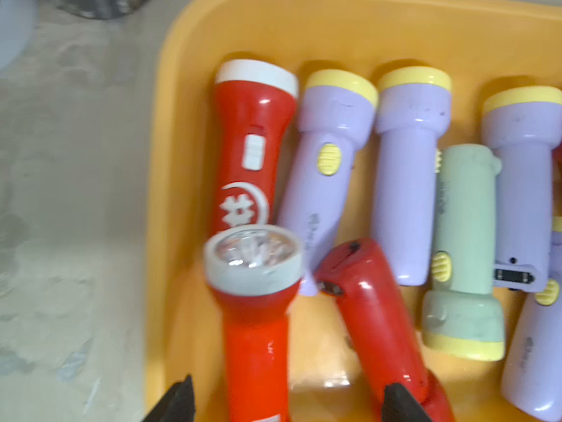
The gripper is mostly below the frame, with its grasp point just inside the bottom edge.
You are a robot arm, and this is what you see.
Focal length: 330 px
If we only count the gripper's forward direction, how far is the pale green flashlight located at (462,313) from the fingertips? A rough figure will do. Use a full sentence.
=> The approach-axis offset between the TCP and the pale green flashlight located at (462,313) is 9 centimeters.
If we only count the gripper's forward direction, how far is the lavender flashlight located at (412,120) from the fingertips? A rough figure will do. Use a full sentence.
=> The approach-axis offset between the TCP and the lavender flashlight located at (412,120) is 14 centimeters.
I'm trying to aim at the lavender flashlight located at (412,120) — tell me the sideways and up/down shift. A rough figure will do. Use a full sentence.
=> Aiming the tool tip at the lavender flashlight located at (412,120) without moving forward requires 7 centimeters right and 5 centimeters up.
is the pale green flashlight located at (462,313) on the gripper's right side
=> Yes.
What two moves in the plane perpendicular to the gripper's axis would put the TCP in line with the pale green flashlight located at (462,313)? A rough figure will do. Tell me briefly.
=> It's 10 centimeters right and 5 centimeters down.
